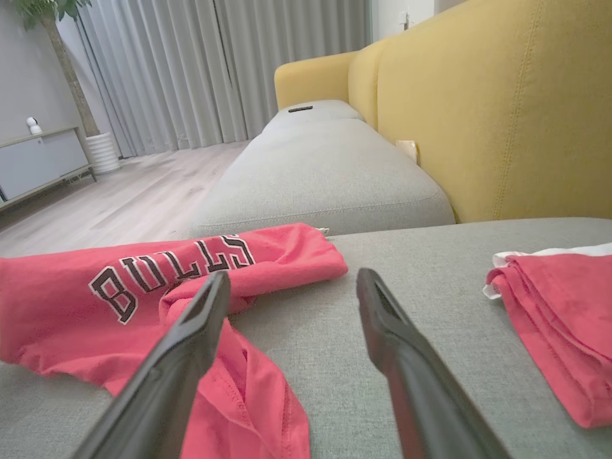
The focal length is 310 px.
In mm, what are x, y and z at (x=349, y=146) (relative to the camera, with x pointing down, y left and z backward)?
(-235, -124, -931)

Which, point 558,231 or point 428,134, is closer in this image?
point 558,231

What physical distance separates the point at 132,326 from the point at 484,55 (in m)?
0.64

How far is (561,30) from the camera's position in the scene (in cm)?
44.5

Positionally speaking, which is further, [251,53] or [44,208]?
[251,53]

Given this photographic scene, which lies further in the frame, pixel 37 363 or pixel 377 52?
pixel 377 52

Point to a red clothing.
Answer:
(90,299)

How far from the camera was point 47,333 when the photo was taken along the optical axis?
0.24 metres

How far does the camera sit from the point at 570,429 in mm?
170

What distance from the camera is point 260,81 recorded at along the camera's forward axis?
345.8cm

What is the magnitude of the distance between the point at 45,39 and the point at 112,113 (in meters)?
0.90

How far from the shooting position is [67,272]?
250mm

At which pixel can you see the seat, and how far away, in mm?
(424, 298), 282 mm

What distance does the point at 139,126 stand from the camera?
3656 millimetres

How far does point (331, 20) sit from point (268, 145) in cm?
276.1

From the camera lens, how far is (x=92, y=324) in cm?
25.5

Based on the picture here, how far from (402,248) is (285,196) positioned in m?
0.34

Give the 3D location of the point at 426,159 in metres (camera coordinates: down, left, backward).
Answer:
(-0.177, -0.306, -0.837)

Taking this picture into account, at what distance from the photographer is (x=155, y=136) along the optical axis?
370.1 cm
